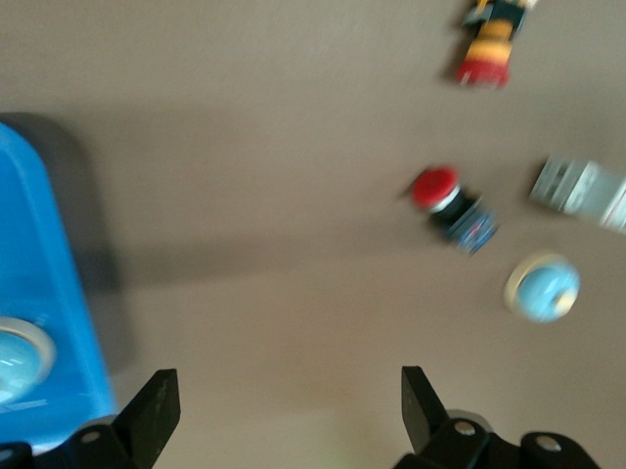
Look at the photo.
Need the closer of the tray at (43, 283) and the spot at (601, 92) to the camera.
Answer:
tray at (43, 283)
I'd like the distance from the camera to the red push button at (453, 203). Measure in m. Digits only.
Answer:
0.308
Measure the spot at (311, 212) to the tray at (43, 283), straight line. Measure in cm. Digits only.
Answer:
21.0
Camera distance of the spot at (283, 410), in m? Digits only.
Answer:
0.389
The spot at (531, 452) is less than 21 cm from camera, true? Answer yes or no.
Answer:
Yes
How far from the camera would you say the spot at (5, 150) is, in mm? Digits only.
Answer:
218
